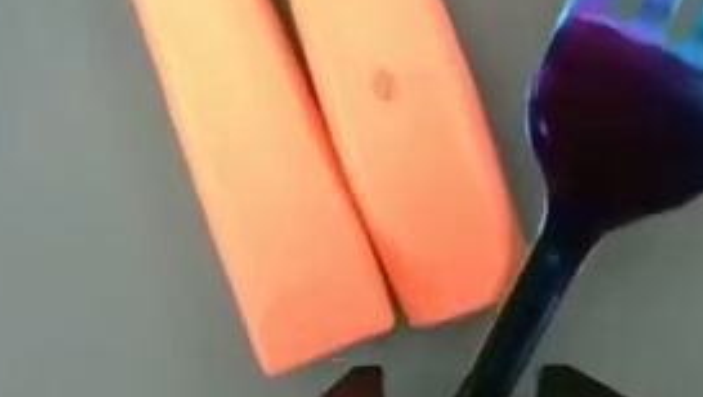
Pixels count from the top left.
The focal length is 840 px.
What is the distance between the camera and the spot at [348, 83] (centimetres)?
10.9
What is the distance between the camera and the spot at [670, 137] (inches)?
3.9
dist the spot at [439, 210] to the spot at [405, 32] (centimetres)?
2.3
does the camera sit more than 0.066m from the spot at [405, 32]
Yes
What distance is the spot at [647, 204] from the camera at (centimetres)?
10.1
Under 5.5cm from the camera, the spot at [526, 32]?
No
